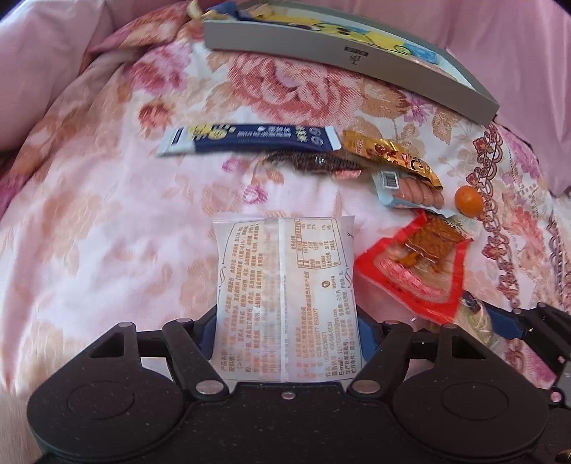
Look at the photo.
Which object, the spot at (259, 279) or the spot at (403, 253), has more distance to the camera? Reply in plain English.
My answer is the spot at (403, 253).
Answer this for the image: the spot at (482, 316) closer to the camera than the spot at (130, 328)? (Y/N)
N
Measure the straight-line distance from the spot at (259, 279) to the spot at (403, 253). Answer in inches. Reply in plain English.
About 4.6 inches, straight-line.
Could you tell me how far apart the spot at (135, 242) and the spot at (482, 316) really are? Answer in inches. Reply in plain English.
That's roughly 9.8 inches.
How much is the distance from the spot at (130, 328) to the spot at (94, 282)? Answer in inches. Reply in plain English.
The distance is about 3.9 inches.
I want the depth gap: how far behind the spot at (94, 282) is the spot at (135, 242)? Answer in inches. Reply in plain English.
Estimated 0.9 inches.
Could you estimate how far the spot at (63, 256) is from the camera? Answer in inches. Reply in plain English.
That's 5.9 inches.
